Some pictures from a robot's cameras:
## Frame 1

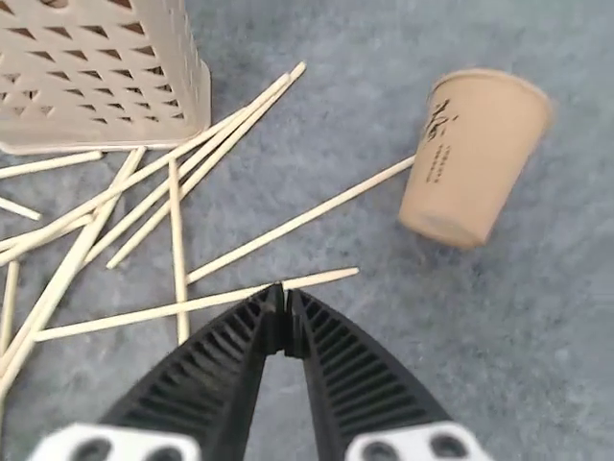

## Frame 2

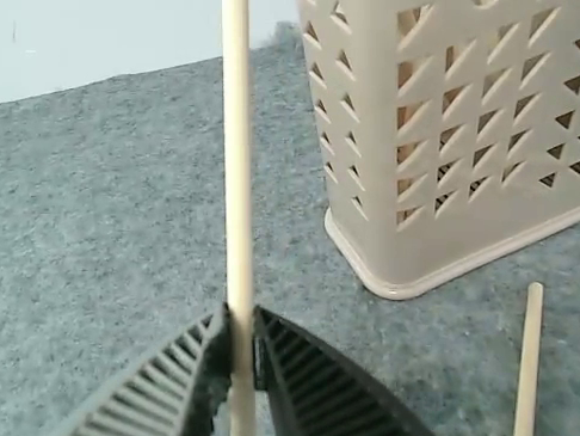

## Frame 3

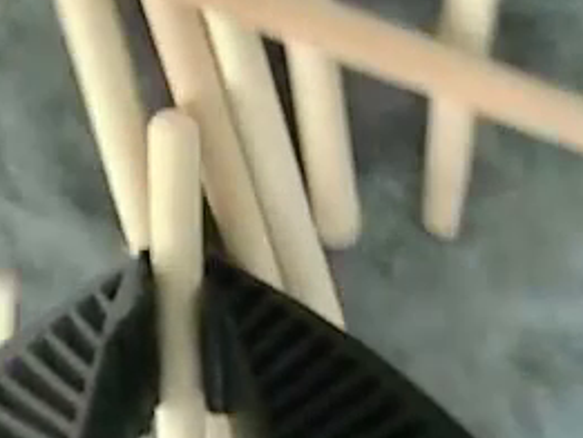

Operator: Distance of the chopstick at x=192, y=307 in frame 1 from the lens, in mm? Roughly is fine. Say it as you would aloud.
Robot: Two hundred sixty-six millimetres.
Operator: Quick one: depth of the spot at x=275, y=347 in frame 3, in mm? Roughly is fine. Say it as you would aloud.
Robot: One hundred thirteen millimetres.
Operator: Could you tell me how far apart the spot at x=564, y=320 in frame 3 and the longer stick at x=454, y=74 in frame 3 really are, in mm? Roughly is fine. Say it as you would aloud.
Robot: Forty-two millimetres.
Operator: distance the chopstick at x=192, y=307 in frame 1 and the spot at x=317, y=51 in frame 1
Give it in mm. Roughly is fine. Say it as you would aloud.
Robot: Two hundred eleven millimetres.
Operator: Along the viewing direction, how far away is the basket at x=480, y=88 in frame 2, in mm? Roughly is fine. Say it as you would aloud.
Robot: One hundred eighty-six millimetres.
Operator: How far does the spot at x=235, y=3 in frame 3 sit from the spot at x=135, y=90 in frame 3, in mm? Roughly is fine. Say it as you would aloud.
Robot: Nineteen millimetres.
